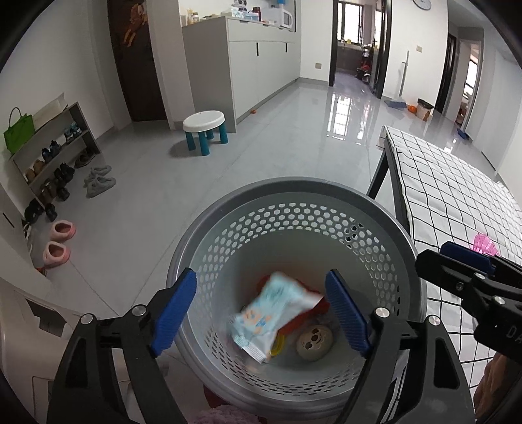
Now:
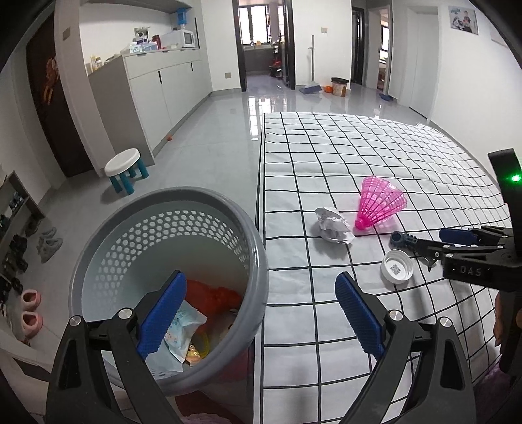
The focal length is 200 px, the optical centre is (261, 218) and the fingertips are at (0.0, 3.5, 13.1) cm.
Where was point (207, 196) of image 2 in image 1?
[362, 200]
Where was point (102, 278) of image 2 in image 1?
[209, 257]
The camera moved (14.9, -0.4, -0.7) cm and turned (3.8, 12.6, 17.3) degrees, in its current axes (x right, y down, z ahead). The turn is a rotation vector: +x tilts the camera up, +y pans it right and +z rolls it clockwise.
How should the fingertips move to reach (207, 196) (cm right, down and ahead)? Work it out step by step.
Match in image 1: (362, 200)
Lens distortion: too large to triangulate
Depth ≈ 25.2 cm
Right of the camera ≈ -7.0 cm
Down from the camera ≈ -2.8 cm
Offset = (right, down, depth) - fingertips = (-7.0, -2.8, 25.2) - (0.0, 3.5, 13.1) = (-7.0, -6.3, 12.1) cm
If I closed now, would that point be between the fingertips? no
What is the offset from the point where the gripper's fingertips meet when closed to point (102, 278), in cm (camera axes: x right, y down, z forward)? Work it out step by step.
Match in image 1: (209, 257)
Lens distortion: too large to triangulate
Depth ≈ 22.3 cm
Right of the camera ≈ -24.2 cm
Down from the camera ≈ 9.1 cm
Offset = (right, down, depth) - fingertips = (-24.2, 9.1, 22.3) - (0.0, 3.5, 13.1) = (-24.2, 5.6, 9.2) cm
If I closed now, would that point be between the fingertips? no
